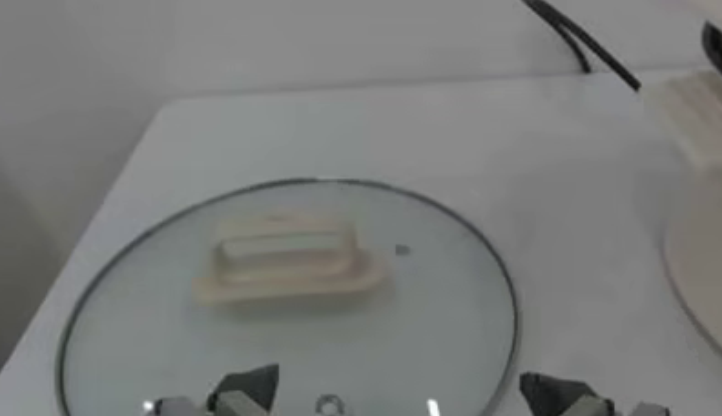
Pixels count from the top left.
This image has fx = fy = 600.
less depth (the point at (x=254, y=146) vs the point at (x=254, y=274)): point at (x=254, y=274)
the point at (x=538, y=203) z-depth (millimeters): 459
farther item, the point at (x=474, y=114) vs the point at (x=392, y=329): point at (x=474, y=114)
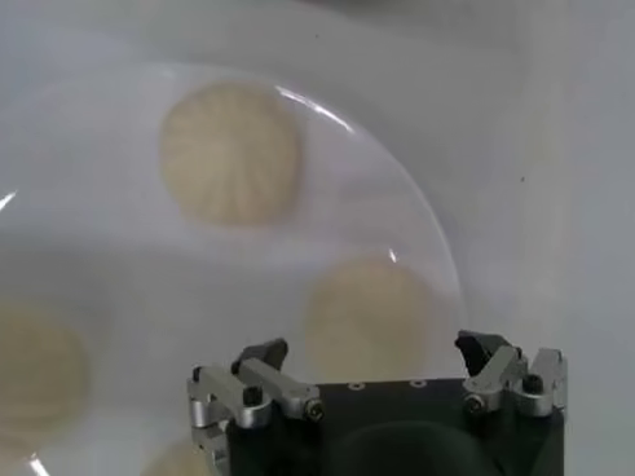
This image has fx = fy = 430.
less depth (the point at (x=583, y=236) vs the point at (x=115, y=277)): point at (x=115, y=277)
the point at (x=144, y=383) z-depth (millimeters): 245
farther item, the point at (x=133, y=219) vs the point at (x=609, y=430): point at (x=609, y=430)
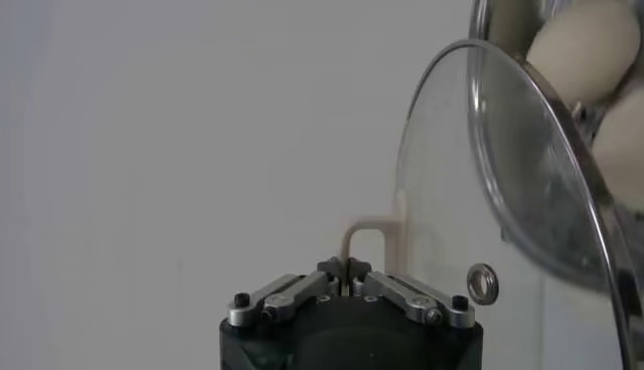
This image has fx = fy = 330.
the point at (x=69, y=187) z-depth (millimeters): 535
